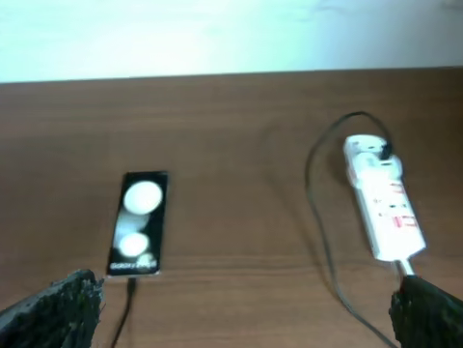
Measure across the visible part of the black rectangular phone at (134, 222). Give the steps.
True size ~ 6.9 cm
Opposite edges: (116, 221), (163, 226)
Size in the image = sqrt((163 - 116)**2 + (226 - 221)**2) = 47 px
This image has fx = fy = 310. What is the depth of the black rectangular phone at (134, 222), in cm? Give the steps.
Depth = focal length * true size / size in the image = 310 * 6.9 / 47 = 45.5 cm
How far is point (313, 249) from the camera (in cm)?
43.9
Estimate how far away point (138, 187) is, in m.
0.482
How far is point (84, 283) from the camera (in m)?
0.087
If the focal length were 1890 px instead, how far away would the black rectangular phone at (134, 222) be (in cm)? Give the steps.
Depth = focal length * true size / size in the image = 1890 * 6.9 / 47 = 277.5 cm
